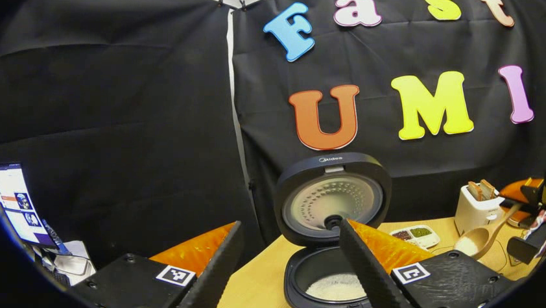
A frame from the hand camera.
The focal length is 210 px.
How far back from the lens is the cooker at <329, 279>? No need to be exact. The camera is 39 cm from the cooker at <329, 279>.
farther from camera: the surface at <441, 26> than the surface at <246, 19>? No
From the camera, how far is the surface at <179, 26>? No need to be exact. Depth: 76 cm.
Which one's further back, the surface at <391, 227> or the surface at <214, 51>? The farther one is the surface at <214, 51>.
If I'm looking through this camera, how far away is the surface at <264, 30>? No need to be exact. It's 95 cm away.
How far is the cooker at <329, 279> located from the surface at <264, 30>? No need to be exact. roughly 124 cm
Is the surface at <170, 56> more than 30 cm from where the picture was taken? Yes
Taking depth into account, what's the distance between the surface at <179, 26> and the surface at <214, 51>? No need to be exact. About 26 cm apart.
